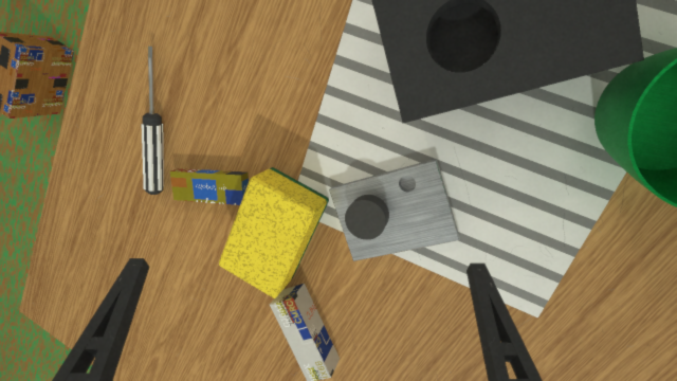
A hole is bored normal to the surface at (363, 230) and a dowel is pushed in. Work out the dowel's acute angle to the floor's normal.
~0°
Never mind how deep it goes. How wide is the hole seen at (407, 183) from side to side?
~1.4 cm
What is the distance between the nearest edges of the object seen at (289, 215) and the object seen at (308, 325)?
~0.9 cm
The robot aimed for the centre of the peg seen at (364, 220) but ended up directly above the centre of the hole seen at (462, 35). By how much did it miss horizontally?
~15.1 cm
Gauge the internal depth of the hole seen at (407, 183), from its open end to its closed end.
~0.8 cm
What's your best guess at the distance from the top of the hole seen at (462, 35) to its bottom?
~2.6 cm
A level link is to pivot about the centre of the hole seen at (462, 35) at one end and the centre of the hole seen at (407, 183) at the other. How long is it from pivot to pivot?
~11.3 cm
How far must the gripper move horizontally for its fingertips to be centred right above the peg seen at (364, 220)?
~6.0 cm
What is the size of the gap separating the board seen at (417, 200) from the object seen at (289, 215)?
~0.6 cm
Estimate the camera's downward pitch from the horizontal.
~67°
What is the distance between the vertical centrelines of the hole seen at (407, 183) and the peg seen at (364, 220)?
~4.2 cm
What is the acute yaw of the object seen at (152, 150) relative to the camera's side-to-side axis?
~83°
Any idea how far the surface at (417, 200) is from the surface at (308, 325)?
~15.6 cm
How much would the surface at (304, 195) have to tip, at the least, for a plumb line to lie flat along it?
~0°
